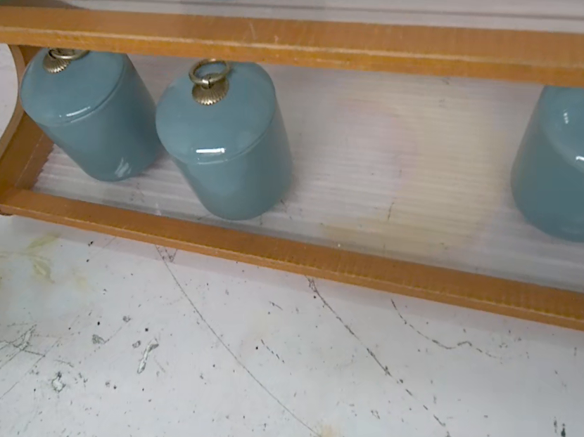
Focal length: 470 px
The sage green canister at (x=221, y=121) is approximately 6.7 centimeters in width.
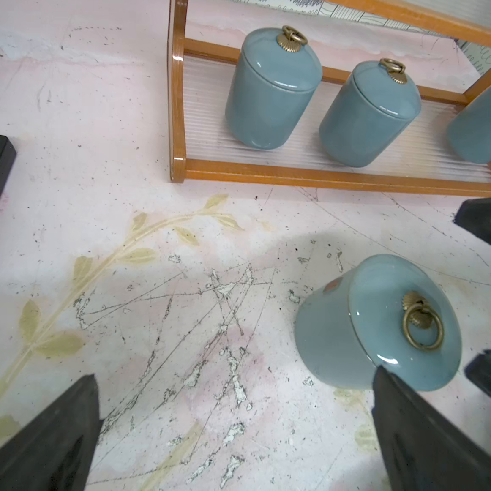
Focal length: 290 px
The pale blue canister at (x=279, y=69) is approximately 7.0 centimeters in width.
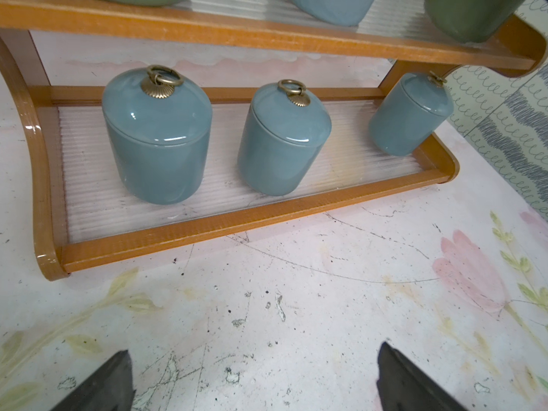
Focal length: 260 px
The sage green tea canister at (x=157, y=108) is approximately 7.3 centimeters in width.
